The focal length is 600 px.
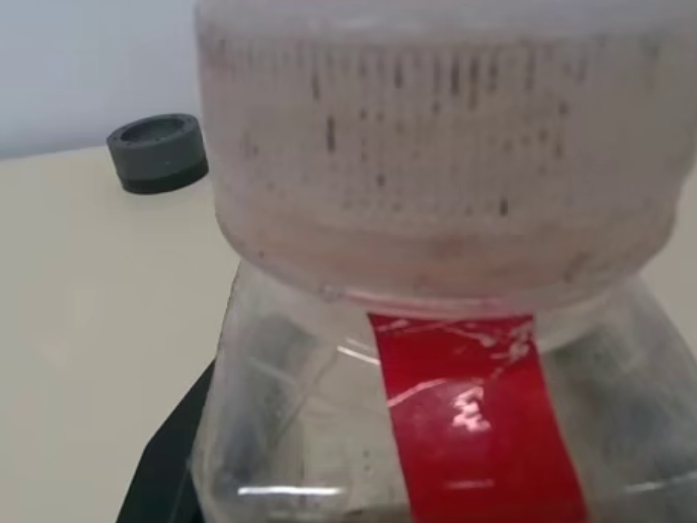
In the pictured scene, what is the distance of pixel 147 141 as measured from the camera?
0.457 metres

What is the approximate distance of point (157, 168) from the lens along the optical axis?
438mm

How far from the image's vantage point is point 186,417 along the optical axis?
0.254ft

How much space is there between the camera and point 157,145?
0.435 m

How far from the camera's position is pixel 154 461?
7.0 cm
